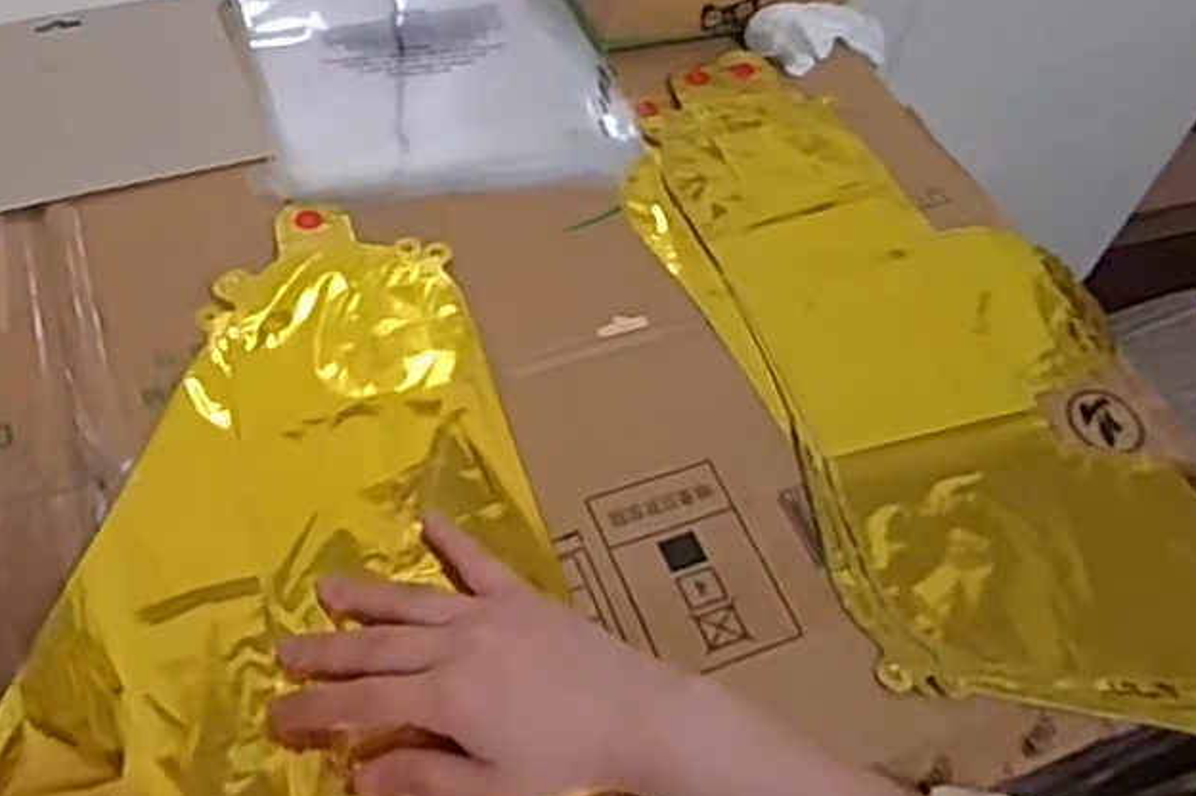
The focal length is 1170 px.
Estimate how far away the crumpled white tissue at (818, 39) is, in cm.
75.5
